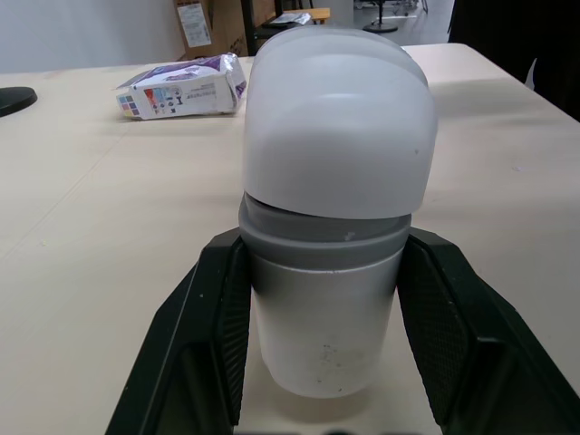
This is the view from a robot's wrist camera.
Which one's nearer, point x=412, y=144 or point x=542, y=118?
point x=412, y=144
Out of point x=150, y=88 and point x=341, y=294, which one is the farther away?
point x=150, y=88
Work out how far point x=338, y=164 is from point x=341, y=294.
2.9 centimeters
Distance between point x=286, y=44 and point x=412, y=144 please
3.7 centimeters
